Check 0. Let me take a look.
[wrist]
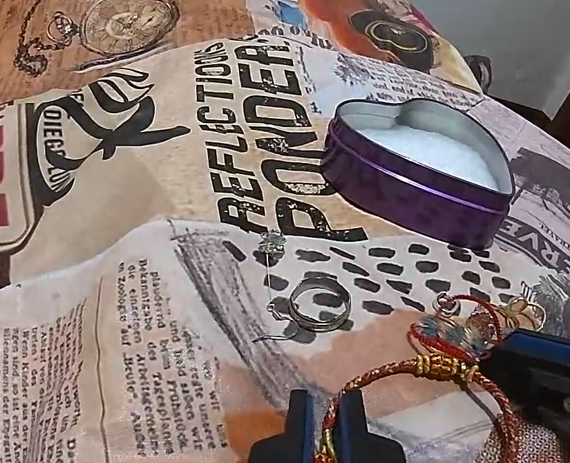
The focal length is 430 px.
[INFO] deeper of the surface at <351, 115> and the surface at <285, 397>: the surface at <351, 115>
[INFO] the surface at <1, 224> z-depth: 7.1 in
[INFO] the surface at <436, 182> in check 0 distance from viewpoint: 7.1 in
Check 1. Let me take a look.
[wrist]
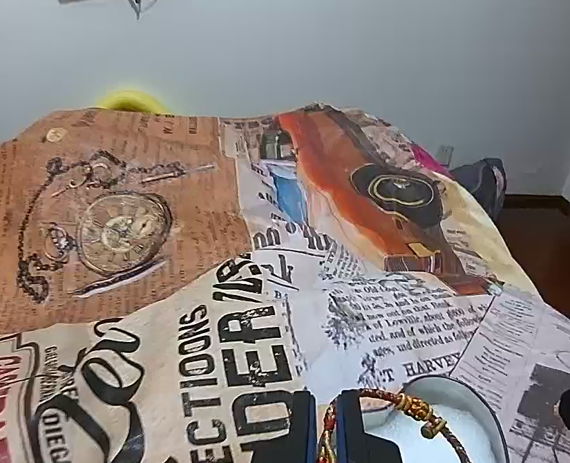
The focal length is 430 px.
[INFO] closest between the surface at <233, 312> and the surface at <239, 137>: the surface at <233, 312>
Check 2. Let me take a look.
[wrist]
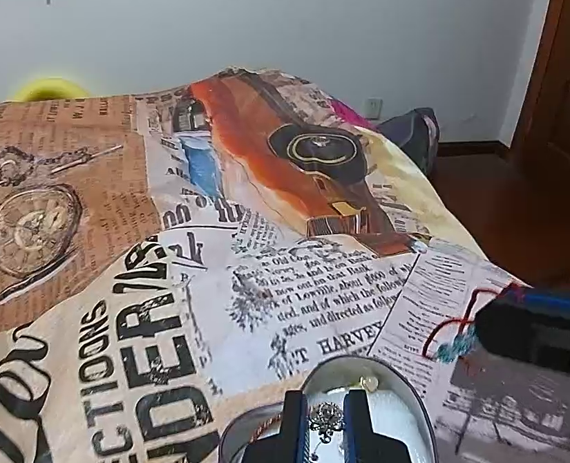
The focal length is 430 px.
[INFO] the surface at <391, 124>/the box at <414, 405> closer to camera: the box at <414, 405>
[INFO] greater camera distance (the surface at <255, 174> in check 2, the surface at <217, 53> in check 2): the surface at <217, 53> in check 2
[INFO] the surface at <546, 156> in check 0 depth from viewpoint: 11.4 in
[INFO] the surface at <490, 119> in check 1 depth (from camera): 64.2 in
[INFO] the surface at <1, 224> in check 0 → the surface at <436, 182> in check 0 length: 8.3 in
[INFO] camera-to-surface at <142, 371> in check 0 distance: 4.4 in
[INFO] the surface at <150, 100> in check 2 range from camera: 29.1 in
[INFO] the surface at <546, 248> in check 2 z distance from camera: 56.4 in
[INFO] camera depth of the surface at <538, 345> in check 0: 4.7 in
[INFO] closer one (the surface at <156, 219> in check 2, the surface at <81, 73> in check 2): the surface at <156, 219> in check 2
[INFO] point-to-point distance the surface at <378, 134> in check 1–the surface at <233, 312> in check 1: 21.9 in
